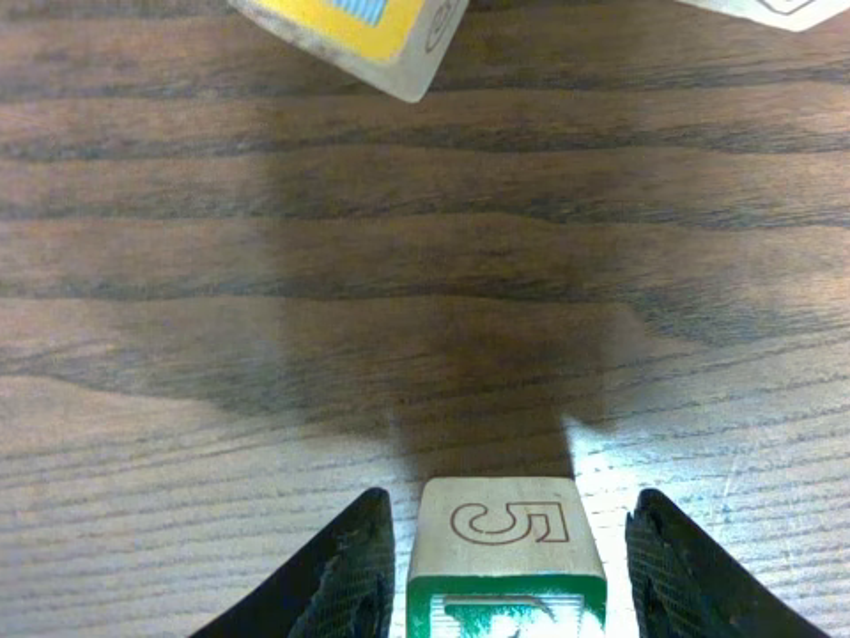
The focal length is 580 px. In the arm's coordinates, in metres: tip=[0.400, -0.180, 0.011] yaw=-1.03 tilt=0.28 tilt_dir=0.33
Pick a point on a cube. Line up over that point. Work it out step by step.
Cube: pixel (505, 567)
Where the gripper would land: (501, 523)
Error right in the picture ≈ 0.000 m
Error up in the picture ≈ -0.001 m
Picture right, in the arm's axes = (cos(yaw), sin(yaw)) = (cos(-1.03), sin(-1.03)) = (0.515, -0.857)
Picture up, in the arm's axes = (-sin(yaw), cos(yaw)) = (0.857, 0.515)
Move = error right × picture right + error up × picture up = 0.000 × (0.515, -0.857) + (-0.001) × (0.857, 0.515) = (-0.001, -0.001) m
New position = tip + move = (0.400, -0.180) + (-0.001, -0.001) = (0.399, -0.181) m
Distance to move = √((-0.001)² + (-0.001)²) = 0.001 m
Lined up before the move (within 0.02 m)? 0.001 < 0.02, so yes
